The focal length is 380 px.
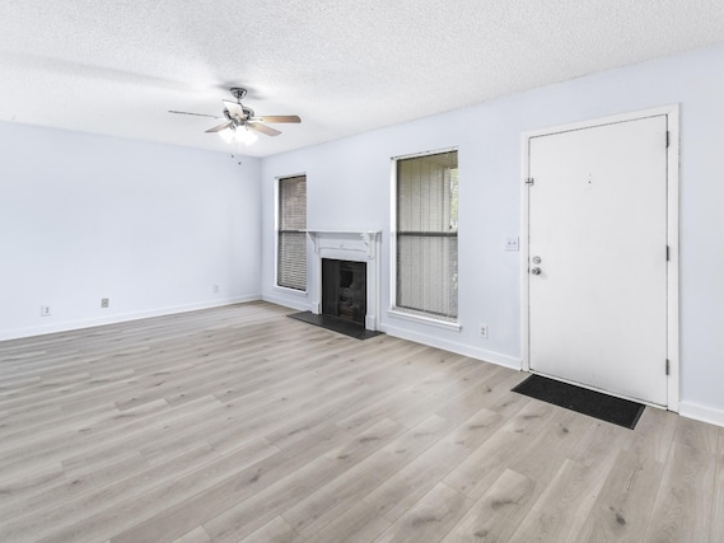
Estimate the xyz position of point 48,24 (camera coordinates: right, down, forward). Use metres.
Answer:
(-1.92, -1.52, 2.33)

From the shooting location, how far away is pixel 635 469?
6.85ft

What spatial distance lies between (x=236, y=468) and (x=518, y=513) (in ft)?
4.75

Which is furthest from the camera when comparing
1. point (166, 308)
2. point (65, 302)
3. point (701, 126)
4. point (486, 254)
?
point (166, 308)

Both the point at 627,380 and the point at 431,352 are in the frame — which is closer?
the point at 627,380

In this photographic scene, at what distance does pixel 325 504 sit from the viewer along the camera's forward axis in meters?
1.81

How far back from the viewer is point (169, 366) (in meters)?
3.60

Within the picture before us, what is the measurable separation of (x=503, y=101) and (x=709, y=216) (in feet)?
6.10

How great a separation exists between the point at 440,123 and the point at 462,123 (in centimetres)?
27

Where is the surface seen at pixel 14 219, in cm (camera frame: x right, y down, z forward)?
(-407, -61, 443)

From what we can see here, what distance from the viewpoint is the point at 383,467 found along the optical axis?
210 cm

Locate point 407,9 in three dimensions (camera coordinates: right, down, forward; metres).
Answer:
(0.26, -1.51, 2.20)

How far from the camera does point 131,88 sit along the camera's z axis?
3359 mm

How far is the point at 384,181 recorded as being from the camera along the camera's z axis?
4.64 m

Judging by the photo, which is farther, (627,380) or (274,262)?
(274,262)

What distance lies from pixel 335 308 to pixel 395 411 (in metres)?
2.87

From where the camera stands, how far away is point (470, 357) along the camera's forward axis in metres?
3.87

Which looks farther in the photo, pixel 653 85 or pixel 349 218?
pixel 349 218

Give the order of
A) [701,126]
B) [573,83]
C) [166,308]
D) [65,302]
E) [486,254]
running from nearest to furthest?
1. [701,126]
2. [573,83]
3. [486,254]
4. [65,302]
5. [166,308]

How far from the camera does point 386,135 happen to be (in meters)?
4.58

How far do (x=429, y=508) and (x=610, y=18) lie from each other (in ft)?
9.51

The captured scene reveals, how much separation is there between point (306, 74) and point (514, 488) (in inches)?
125

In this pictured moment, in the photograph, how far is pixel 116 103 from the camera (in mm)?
3772
